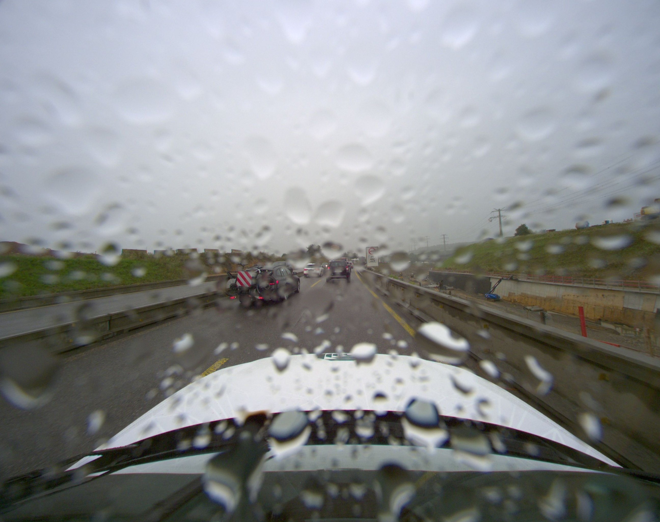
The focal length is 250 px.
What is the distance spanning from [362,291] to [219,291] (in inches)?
737

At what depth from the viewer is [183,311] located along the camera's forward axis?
25.1ft

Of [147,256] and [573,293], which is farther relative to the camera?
[573,293]

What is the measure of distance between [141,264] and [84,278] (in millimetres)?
7139

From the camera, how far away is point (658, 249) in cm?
3631

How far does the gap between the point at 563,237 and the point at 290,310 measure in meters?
79.7

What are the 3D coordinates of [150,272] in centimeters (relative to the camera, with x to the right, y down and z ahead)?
(-1862, 130, 2494)

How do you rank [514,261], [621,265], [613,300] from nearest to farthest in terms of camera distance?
1. [613,300]
2. [621,265]
3. [514,261]

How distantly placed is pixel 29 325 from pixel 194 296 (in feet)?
13.7

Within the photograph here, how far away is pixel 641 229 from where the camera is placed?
143 ft

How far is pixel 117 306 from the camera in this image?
378 inches

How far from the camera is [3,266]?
51.5 ft

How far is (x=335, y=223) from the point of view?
2530 cm

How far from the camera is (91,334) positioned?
501cm

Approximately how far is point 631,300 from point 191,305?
4953cm

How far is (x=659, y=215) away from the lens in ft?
149

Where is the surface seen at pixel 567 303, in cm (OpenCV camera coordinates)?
(3946, 739, 4175)

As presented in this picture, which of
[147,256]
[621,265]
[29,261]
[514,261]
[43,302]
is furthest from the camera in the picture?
[514,261]

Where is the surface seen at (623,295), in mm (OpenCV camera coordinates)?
(38669, 4717, 33023)

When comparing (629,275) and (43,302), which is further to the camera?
(629,275)

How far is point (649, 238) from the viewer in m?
39.7

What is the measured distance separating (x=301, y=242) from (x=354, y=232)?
5493 mm

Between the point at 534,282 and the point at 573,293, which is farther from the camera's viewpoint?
the point at 534,282
